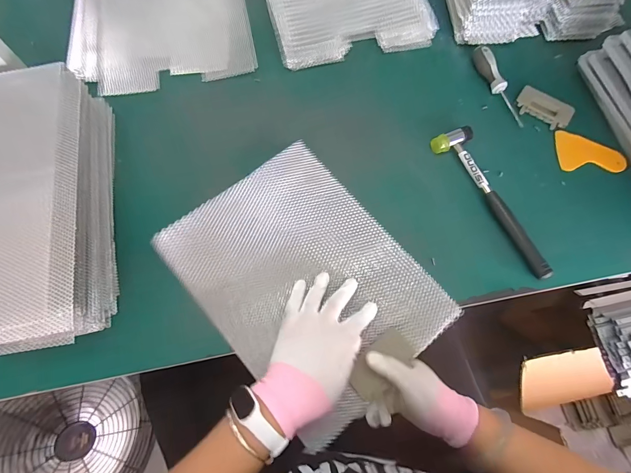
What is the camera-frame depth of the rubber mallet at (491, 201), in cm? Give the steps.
Edges: (452, 130), (538, 279)
Actual span across the line of sight: about 24.8 cm
Span in pixels = sqrt((538 - 452)^2 + (279 - 130)^2) = 172 px
Focal length: about 330 px
Distance from the camera = focal length * actual span / span in pixels = 330 * 24.8 / 172 = 47.6 cm
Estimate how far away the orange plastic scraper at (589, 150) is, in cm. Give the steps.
Edges: (556, 156), (625, 157)
Actual span across the line of sight: about 10.7 cm
Span in pixels = sqrt((625 - 556)^2 + (157 - 156)^2) = 69 px
Distance from the camera = focal length * actual span / span in pixels = 330 * 10.7 / 69 = 51.2 cm
